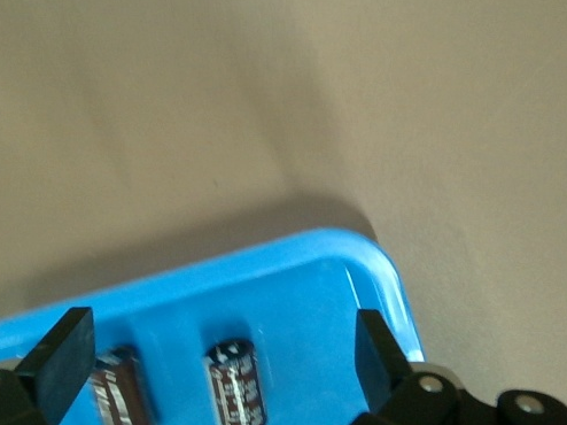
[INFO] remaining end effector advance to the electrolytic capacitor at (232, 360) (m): 0.074
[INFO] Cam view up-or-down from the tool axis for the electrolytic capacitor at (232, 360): down
